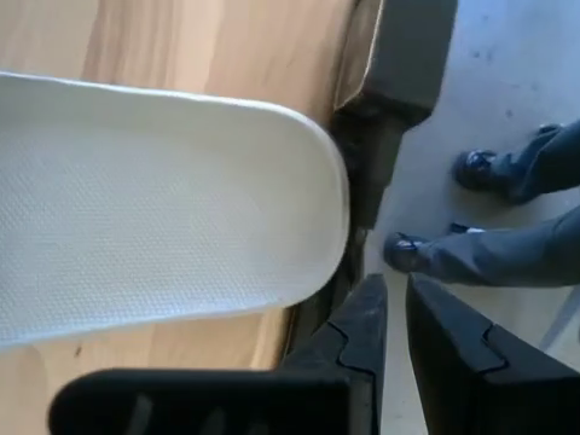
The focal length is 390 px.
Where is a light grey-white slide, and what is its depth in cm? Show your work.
Position in the image: (155, 207)
Opposite edges: (153, 91), (153, 320)
Size in the image = 320 − 91 = 229 px
Real size ≈ 8.8 cm
Depth = focal length × real size ÷ size in the image = 390 × 8.8 ÷ 229 = 15.0 cm
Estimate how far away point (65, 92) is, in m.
0.142
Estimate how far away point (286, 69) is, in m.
0.169
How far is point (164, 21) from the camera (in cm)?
15.9
